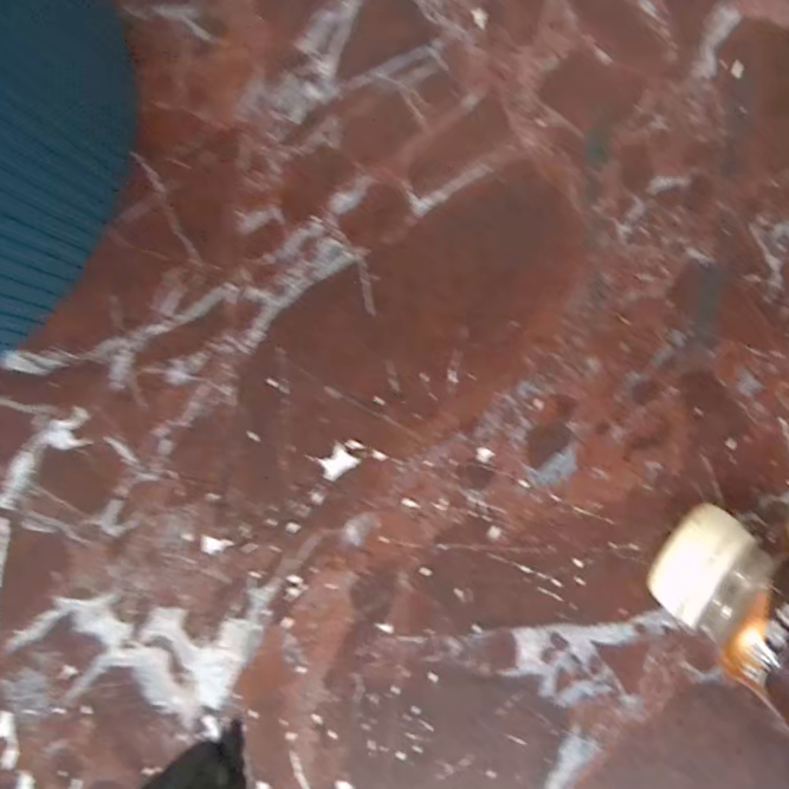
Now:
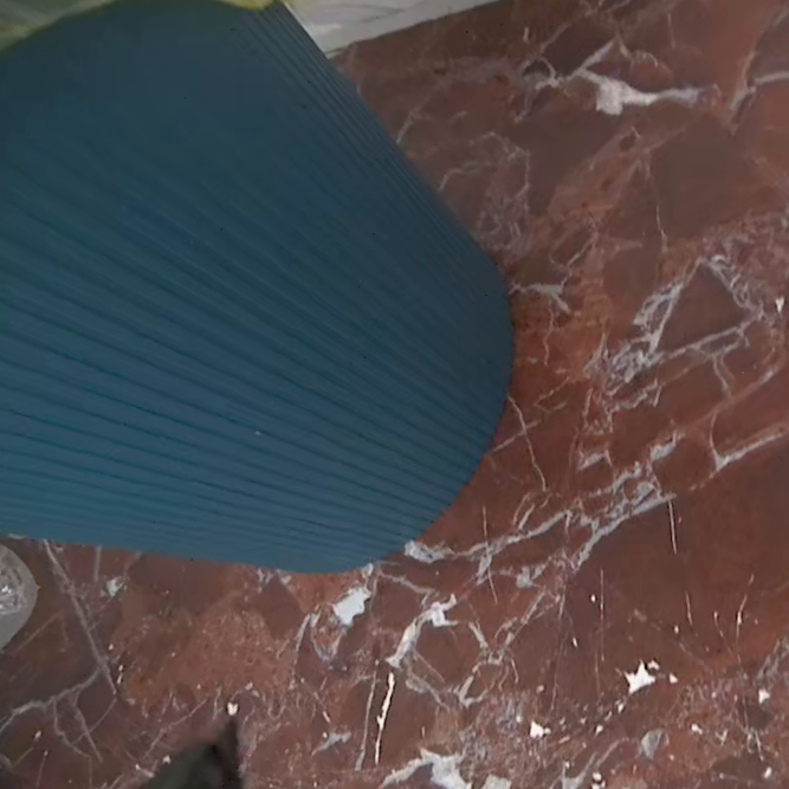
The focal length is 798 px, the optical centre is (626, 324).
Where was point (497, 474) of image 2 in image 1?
[126, 252]
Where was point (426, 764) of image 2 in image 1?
[66, 614]
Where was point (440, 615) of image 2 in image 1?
[65, 435]
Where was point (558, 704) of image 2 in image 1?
[238, 510]
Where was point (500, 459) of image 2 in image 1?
[129, 233]
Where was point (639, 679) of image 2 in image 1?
[338, 463]
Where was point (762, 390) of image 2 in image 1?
[464, 119]
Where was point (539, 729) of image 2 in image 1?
[216, 542]
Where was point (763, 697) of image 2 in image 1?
[484, 455]
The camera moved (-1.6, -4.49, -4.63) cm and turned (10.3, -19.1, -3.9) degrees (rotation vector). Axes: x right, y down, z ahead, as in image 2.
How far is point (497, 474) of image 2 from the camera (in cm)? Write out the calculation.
In image 1: (126, 252)
Lens distortion: small, but non-square pixels can throw off triangulation
Depth ≈ 39.3 cm
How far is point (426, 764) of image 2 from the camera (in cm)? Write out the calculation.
In image 1: (66, 614)
Lens distortion: small, but non-square pixels can throw off triangulation
Depth ≈ 35.0 cm
